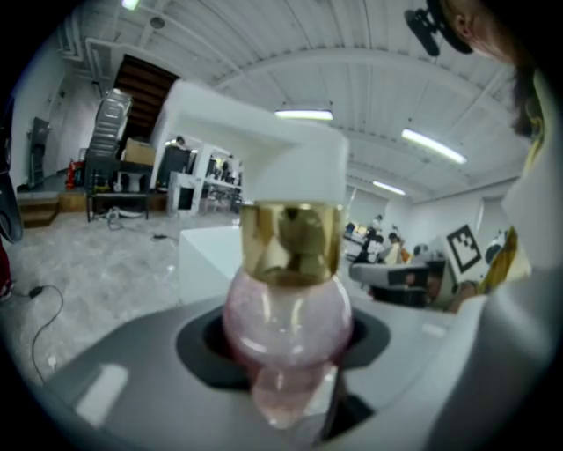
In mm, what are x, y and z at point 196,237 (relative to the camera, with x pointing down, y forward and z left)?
(65, 689, 497)

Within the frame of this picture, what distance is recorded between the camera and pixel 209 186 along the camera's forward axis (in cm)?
273.1

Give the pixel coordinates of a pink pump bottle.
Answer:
(288, 308)

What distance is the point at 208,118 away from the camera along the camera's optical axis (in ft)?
0.214

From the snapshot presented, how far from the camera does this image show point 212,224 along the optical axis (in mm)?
2390

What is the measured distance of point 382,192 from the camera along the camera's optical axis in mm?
4746

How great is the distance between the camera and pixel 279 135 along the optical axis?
0.220 ft

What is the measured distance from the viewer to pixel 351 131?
2.379 metres

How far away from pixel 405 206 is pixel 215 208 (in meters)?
6.789

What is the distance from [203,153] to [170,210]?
131.6cm

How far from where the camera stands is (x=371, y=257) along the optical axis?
2.050 metres

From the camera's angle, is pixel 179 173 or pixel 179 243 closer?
pixel 179 243

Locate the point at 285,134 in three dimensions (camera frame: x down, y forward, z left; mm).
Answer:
(-53, 67, -2)

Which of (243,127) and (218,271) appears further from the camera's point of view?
(218,271)

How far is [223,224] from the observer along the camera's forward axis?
102.17 inches

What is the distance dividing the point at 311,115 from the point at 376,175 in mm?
3119

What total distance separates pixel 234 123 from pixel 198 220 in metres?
2.712

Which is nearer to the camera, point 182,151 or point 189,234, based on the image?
point 189,234
